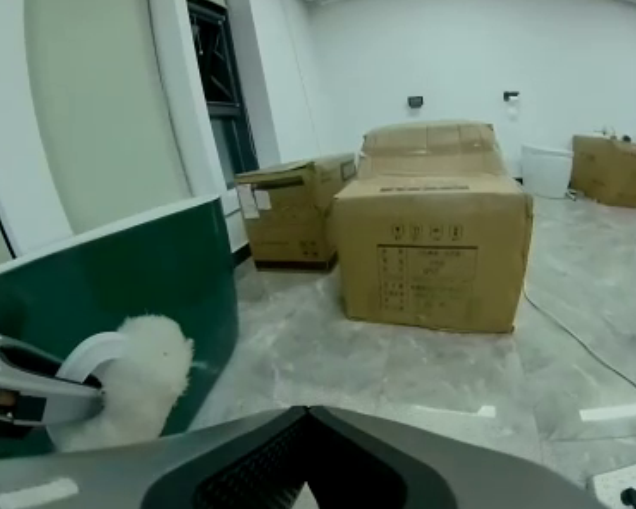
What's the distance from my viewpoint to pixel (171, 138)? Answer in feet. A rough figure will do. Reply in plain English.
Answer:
Close to 4 feet.
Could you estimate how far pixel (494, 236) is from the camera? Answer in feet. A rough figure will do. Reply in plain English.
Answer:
I'd say 2 feet.
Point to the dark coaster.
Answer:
The camera can't see the dark coaster from here.
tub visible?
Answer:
yes
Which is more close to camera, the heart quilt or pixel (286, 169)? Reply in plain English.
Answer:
I can't see the heart quilt here.
